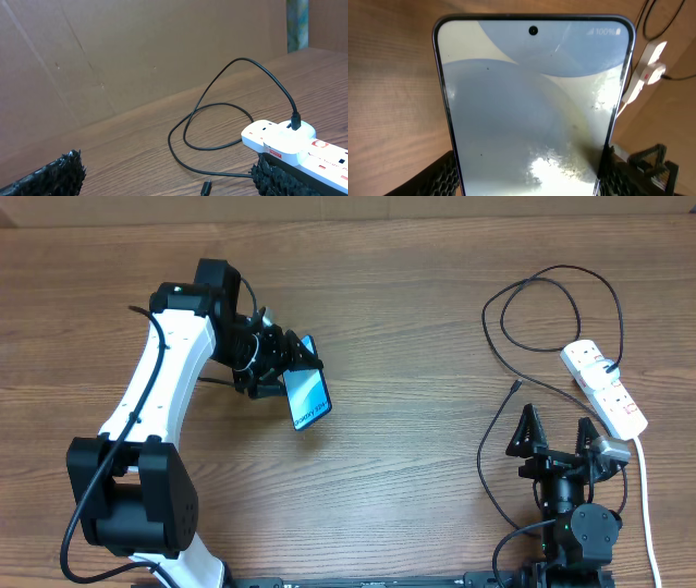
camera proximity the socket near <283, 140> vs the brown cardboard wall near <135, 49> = the socket
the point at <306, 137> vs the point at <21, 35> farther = the point at <21, 35>
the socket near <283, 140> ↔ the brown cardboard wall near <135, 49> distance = 480 mm
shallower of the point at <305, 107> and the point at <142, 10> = the point at <305, 107>
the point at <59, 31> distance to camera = 532 mm
